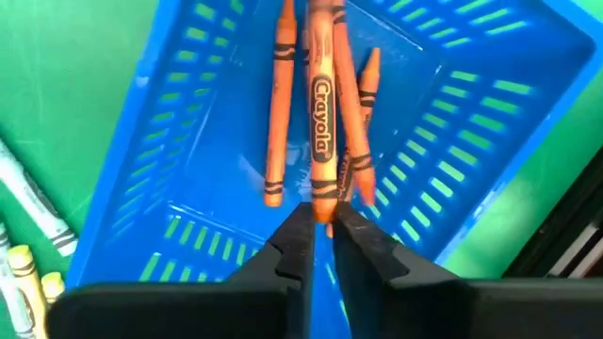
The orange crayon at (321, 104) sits 4.1 centimetres from the gripper's fingertips.
